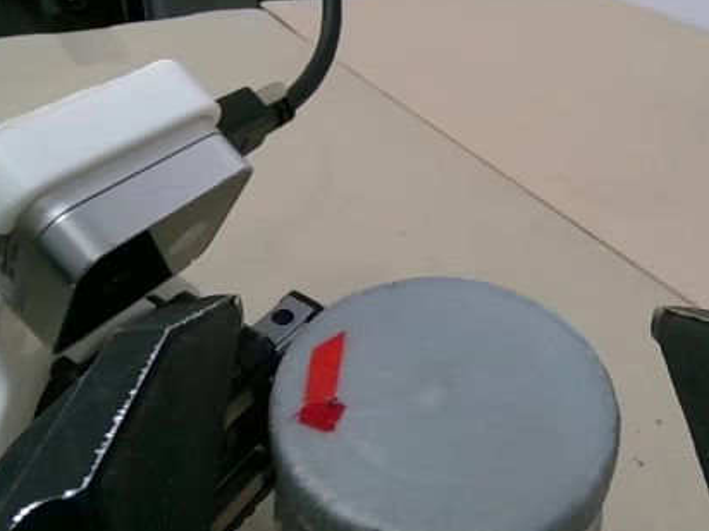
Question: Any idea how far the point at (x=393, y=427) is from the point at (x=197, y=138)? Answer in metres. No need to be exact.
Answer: About 0.07 m.

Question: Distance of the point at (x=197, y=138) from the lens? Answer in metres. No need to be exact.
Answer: About 0.13 m from the camera.

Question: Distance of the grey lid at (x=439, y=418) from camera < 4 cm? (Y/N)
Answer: N

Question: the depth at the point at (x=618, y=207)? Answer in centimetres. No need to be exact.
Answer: 38 cm or so.

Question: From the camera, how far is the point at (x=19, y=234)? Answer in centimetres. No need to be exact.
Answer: Looks like 11 cm.

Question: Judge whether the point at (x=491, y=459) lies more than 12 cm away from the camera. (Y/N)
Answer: N

